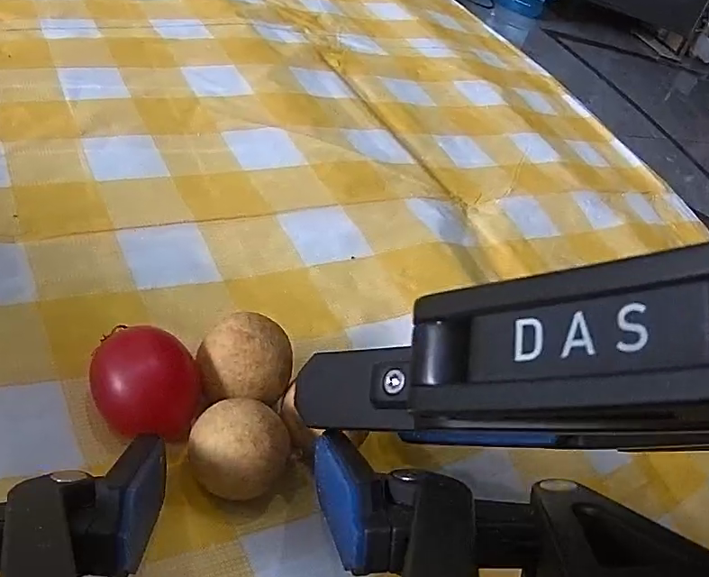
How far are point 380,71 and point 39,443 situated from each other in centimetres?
31.1

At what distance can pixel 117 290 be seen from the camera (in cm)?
20.2

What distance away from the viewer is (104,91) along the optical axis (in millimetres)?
276

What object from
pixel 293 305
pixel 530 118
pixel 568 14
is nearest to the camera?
pixel 293 305

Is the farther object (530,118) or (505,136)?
(530,118)

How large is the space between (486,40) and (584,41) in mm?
2201

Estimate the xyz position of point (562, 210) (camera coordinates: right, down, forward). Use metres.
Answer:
(0.113, -0.041, 0.351)

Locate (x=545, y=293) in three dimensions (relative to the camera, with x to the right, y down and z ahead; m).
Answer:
(0.025, 0.001, 0.087)

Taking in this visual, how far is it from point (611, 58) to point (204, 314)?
8.731 feet

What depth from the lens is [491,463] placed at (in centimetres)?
20.9

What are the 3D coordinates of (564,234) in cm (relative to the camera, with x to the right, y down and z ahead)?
(10.9, -2.7, 33.4)

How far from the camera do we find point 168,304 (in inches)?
8.14

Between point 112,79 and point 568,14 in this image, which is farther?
point 568,14

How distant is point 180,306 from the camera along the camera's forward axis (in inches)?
8.18

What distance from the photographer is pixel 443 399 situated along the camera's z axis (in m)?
0.100

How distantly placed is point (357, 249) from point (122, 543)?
6.91 inches

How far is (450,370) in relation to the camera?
0.330 ft

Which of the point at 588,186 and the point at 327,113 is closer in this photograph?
the point at 327,113

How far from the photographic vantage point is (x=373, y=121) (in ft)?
1.122

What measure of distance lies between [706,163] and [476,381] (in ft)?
7.607

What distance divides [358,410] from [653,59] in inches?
128.17

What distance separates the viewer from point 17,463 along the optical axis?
14.9 cm

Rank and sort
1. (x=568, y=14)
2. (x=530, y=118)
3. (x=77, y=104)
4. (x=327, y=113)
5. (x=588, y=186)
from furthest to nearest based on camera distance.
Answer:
(x=568, y=14) > (x=530, y=118) > (x=588, y=186) > (x=327, y=113) > (x=77, y=104)
